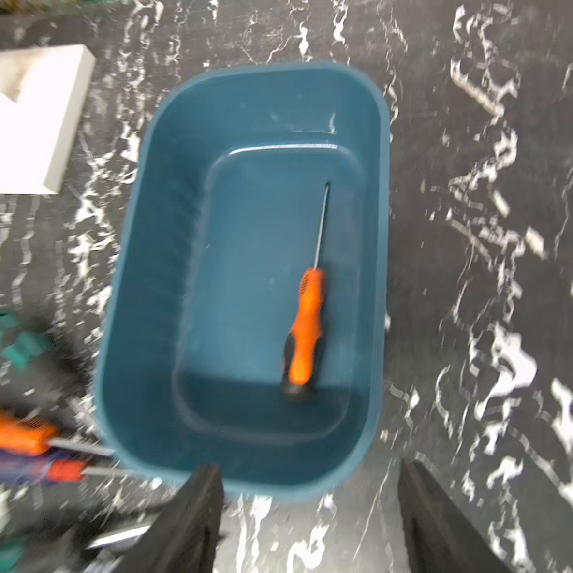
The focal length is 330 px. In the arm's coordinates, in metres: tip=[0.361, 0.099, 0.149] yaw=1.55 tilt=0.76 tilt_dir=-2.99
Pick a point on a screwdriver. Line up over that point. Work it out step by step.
Screwdriver: pixel (303, 347)
Going straight down, the gripper lands at: (343, 432)
Error right in the image: about -0.024 m
Error up in the image: about 0.051 m
Image right, in the arm's axes = (cos(yaw), sin(yaw)) = (cos(1.55), sin(1.55)) = (0.021, 1.000)
Image up, in the arm's axes = (-sin(yaw), cos(yaw)) = (-1.000, 0.021)
Move = error right * image right + error up * image up = -0.024 * (0.021, 1.000) + 0.051 * (-1.000, 0.021) = (-0.052, -0.023) m
Target = tip + move = (0.361, 0.099) + (-0.052, -0.023) = (0.309, 0.076) m
Distance to move = sqrt((-0.052)^2 + (-0.023)^2) = 0.057 m
Already lined up (within 0.02 m)? 0.057 >= 0.02, so no
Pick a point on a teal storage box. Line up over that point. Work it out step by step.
Teal storage box: pixel (255, 134)
Going straight down, the gripper lands at: (343, 432)
Error right in the image: about -0.072 m
Error up in the image: about 0.225 m
Image right, in the arm's axes = (cos(yaw), sin(yaw)) = (cos(1.55), sin(1.55)) = (0.021, 1.000)
Image up, in the arm's axes = (-sin(yaw), cos(yaw)) = (-1.000, 0.021)
Move = error right * image right + error up * image up = -0.072 * (0.021, 1.000) + 0.225 * (-1.000, 0.021) = (-0.227, -0.067) m
Target = tip + move = (0.361, 0.099) + (-0.227, -0.067) = (0.134, 0.032) m
Distance to move = sqrt((-0.227)^2 + (-0.067)^2) = 0.237 m
Already lined up (within 0.02 m)? 0.237 >= 0.02, so no
